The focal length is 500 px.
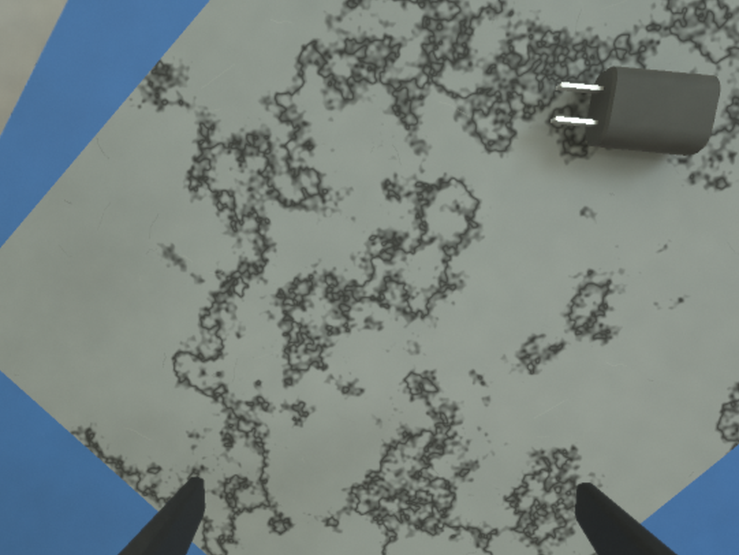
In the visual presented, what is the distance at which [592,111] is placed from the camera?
20.7 cm

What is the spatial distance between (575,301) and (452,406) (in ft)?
0.235

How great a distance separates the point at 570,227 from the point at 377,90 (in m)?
0.100

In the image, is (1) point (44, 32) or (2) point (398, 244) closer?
(2) point (398, 244)

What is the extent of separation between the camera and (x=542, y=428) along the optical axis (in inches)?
9.09

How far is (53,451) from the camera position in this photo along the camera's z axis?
236 mm

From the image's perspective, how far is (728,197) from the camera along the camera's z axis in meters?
0.216

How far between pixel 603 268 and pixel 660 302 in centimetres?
3.0

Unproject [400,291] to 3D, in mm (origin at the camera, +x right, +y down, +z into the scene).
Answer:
(14, 6, 223)

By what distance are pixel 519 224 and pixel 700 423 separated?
0.122 meters

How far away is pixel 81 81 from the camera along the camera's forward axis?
21.2 centimetres

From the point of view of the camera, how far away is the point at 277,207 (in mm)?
218

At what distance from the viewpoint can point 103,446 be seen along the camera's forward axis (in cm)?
23.5

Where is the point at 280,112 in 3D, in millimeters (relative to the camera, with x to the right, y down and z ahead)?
(-38, -70, 213)

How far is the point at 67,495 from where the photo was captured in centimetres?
23.9
